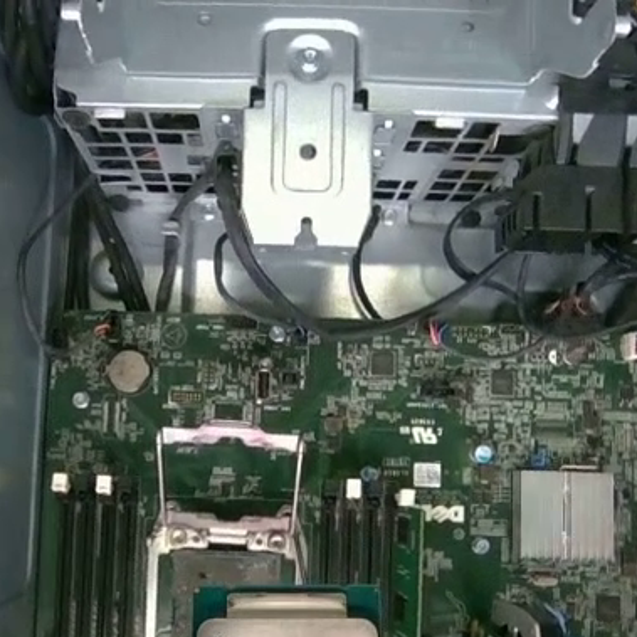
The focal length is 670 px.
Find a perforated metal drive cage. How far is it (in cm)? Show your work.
Location: (409, 101)
Endpoints: (64, 125), (545, 125)
Apparent size = 545 - 64 = 481 px
Physical size ≈ 18.9 cm
Distance = focal length · physical size / apparent size = 670 · 18.9 / 481 = 26.3 cm
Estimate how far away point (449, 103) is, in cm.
25.2
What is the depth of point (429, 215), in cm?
34.9
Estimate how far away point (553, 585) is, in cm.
31.5
